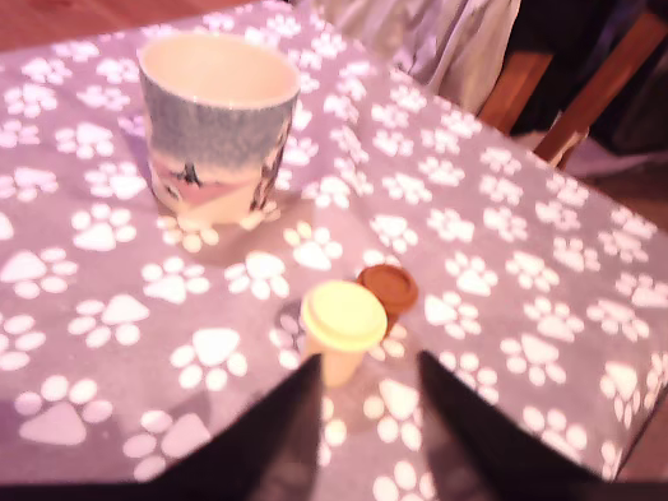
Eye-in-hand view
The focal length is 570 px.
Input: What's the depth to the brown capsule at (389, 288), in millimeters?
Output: 272mm
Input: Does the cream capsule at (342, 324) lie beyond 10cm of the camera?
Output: yep
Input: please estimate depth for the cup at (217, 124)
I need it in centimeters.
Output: 27.8cm
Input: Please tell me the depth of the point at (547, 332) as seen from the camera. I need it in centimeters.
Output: 31.4cm
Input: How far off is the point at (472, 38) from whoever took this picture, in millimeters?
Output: 587mm
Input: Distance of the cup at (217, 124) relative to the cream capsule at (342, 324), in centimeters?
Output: 11.8cm
